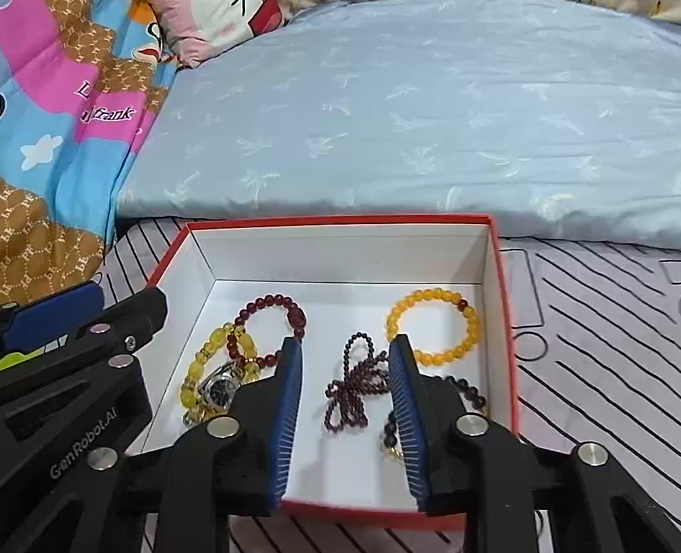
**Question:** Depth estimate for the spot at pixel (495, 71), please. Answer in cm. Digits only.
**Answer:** 49.3

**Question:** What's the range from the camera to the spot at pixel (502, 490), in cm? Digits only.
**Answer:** 5.9

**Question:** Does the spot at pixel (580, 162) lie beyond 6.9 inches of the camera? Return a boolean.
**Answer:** True

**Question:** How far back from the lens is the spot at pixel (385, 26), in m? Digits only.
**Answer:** 0.718

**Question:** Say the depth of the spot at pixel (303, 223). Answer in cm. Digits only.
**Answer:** 28.2

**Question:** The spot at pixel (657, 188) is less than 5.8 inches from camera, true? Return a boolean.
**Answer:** False

